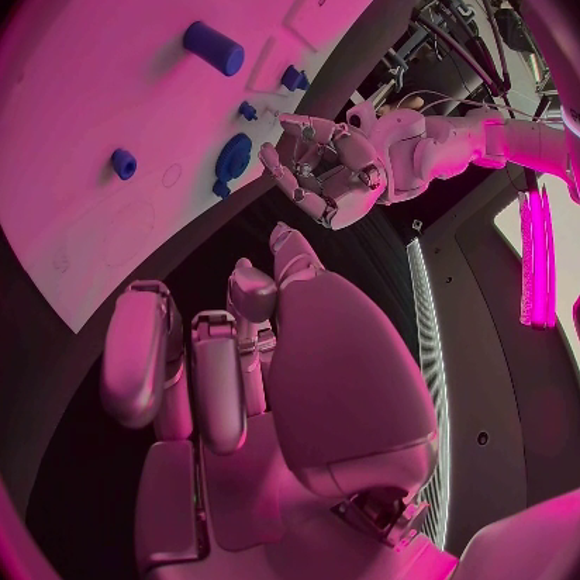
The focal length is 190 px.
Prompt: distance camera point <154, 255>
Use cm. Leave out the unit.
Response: 21.4

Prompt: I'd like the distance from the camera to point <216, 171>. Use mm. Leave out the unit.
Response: 218

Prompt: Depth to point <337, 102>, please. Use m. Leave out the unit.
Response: 0.454

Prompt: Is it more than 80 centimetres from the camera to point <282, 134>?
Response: no

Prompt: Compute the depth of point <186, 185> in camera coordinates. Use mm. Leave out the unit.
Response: 188

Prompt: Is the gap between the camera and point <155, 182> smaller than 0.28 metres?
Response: yes

